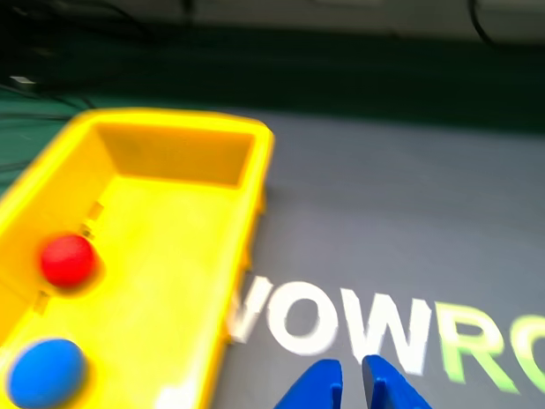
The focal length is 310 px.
So how far away from us is the surface at (x=103, y=236) in this picture (millimetres)?
Answer:
252 millimetres
Which is closer: the surface at (x=416, y=279), the surface at (x=139, y=179)?
Answer:
The surface at (x=416, y=279)
Please report the distance between the lens and the surface at (x=317, y=226). Measure in millimetres.
Answer:
243 millimetres
Do you think the surface at (x=128, y=364) or the surface at (x=283, y=261) is closer to the camera?
Answer:
The surface at (x=128, y=364)
Is distance camera to the surface at (x=349, y=223) smaller than 200 millimetres? (Y/N)
Answer:
N
distance from the surface at (x=317, y=226) to the surface at (x=128, y=364) (millimetres)?
Answer:
158 millimetres
